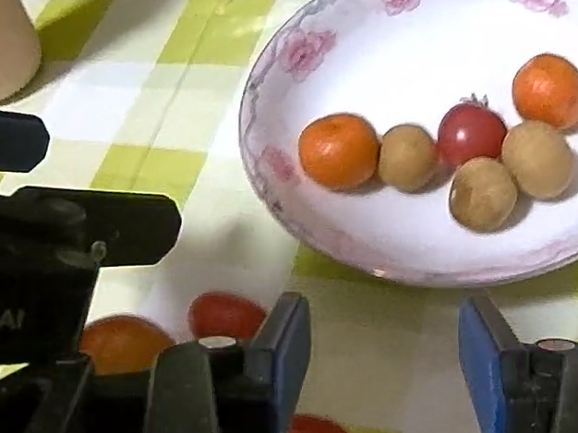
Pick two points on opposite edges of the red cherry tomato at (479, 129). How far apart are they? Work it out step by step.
True span ≈ 2.8 cm
Opposite edges: (436, 140), (505, 124)
Apparent span = √((505 − 436)² + (140 − 124)²) = 71 px
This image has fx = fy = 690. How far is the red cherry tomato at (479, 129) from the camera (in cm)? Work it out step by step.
Depth = focal length × true span ÷ apparent span = 690 × 2.8 ÷ 71 = 27.2 cm
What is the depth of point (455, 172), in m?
0.28
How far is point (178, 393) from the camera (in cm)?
8.1
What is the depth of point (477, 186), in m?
0.25
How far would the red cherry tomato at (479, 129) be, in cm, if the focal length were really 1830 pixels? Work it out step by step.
Depth = focal length × true span ÷ apparent span = 1830 × 2.8 ÷ 71 = 72.2 cm
